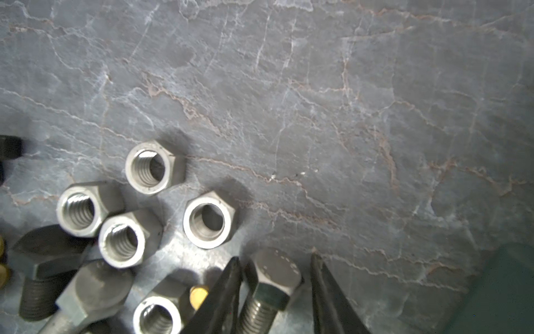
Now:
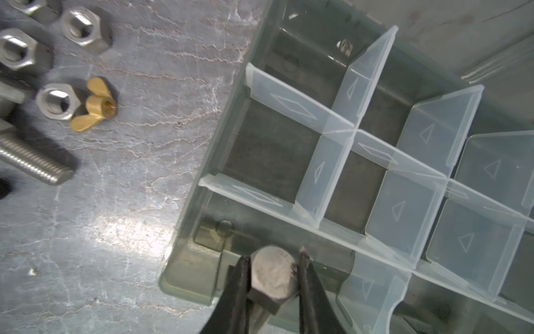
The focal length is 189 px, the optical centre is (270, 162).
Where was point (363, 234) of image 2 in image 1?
out of view
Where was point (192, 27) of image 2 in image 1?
[359, 219]
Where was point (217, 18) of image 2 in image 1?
[402, 210]
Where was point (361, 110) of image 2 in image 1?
out of view
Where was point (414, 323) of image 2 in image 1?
out of view
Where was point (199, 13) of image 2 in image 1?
[374, 198]
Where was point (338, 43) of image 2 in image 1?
out of view
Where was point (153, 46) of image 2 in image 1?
[294, 238]
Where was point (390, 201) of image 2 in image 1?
out of view
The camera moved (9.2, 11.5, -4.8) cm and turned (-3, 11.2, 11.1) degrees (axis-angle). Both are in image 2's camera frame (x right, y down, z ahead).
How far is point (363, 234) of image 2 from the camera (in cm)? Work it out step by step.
Same point in image 1: out of view, so can't triangulate
Estimated depth ≈ 17.6 cm
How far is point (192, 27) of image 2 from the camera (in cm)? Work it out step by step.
Same point in image 1: (359, 219)
Lens distortion: small, but non-square pixels can throw off triangulation
Estimated depth ≈ 15.1 cm
